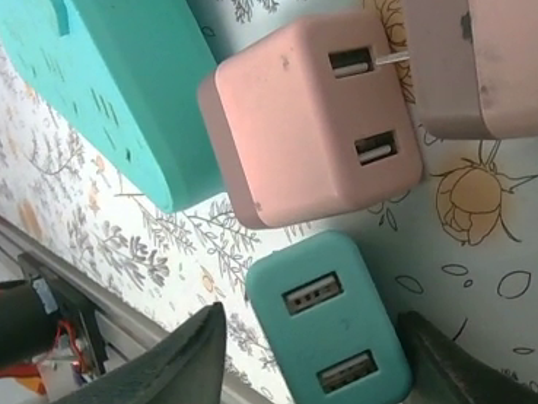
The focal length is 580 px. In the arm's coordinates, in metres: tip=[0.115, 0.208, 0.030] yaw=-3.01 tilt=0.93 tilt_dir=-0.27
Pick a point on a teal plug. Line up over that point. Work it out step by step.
Teal plug: pixel (330, 333)
Spot straight below the gripper: (368, 293)
Error right in the image ≈ 0.016 m, ignoring height (the point only appears left of the landing spot because of the viewpoint)
Error up in the image ≈ 0.010 m, ignoring height (the point only appears below the landing spot because of the viewpoint)
Image right, in the arm's axes = (cos(yaw), sin(yaw)) = (cos(-3.01), sin(-3.01)) = (-0.991, -0.131)
Image up, in the arm's axes = (-sin(yaw), cos(yaw)) = (0.131, -0.991)
Move = error right × image right + error up × image up = 0.016 × (-0.991, -0.131) + 0.010 × (0.131, -0.991) = (-0.015, -0.012) m
Goal = tip + move = (0.115, 0.208) + (-0.015, -0.012) = (0.100, 0.196) m
Length of the move = √((-0.015)² + (-0.012)²) = 0.019 m
Lined up to begin with (within 0.02 m)? 0.019 < 0.02, so yes
